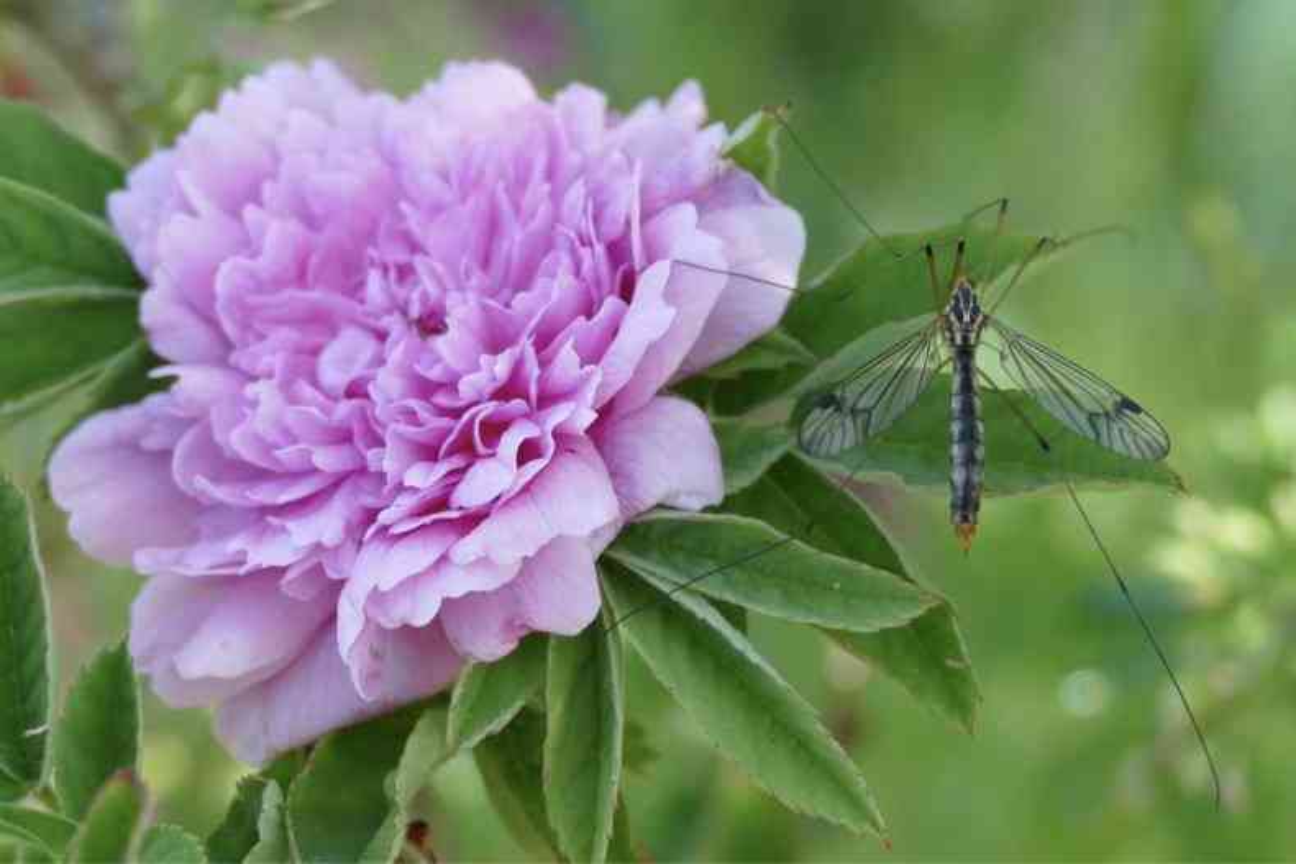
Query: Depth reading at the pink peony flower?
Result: The depth is 20.7 centimetres.
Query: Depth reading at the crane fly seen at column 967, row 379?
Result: The depth is 20.9 centimetres.
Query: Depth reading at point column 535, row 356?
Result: The depth is 20.1 centimetres.
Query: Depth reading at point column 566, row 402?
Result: The depth is 19.6 centimetres.
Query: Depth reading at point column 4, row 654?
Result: The depth is 20.6 centimetres.
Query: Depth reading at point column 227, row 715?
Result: The depth is 20.9 centimetres.
